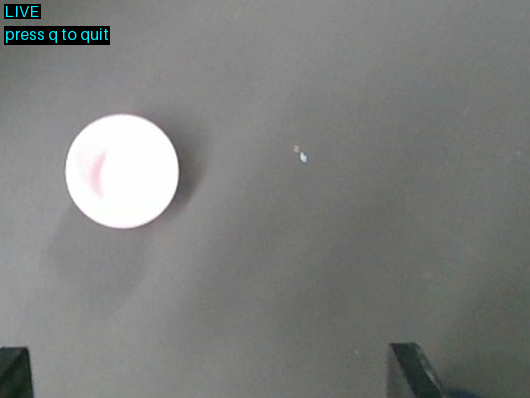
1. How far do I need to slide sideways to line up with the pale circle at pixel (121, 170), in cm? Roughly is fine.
left 9 cm
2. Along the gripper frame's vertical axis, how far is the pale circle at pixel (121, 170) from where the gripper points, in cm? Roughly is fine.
up 2 cm
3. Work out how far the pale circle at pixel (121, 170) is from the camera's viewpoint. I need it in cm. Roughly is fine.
49 cm
